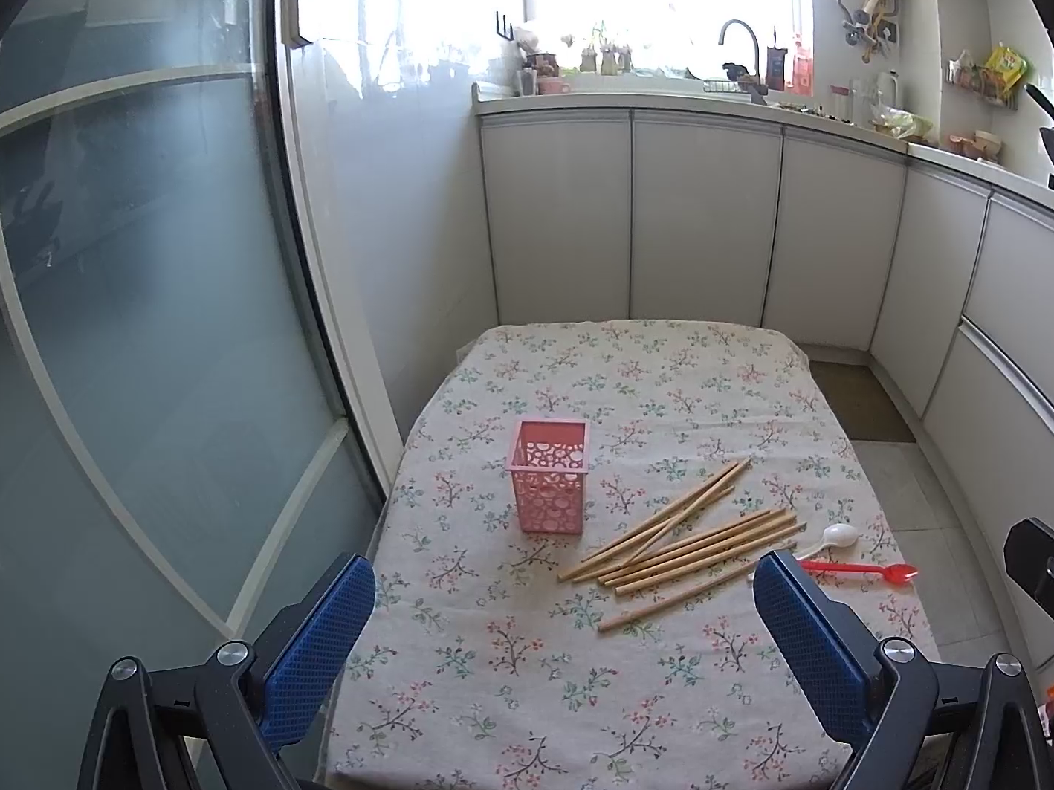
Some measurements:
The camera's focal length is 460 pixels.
1. Which side, right or left, should the arm veer to avoid clipping the white spoon located at 838,536?
left
2. If the camera had to dodge the white spoon located at 838,536, which way should it dodge, left or right?
left
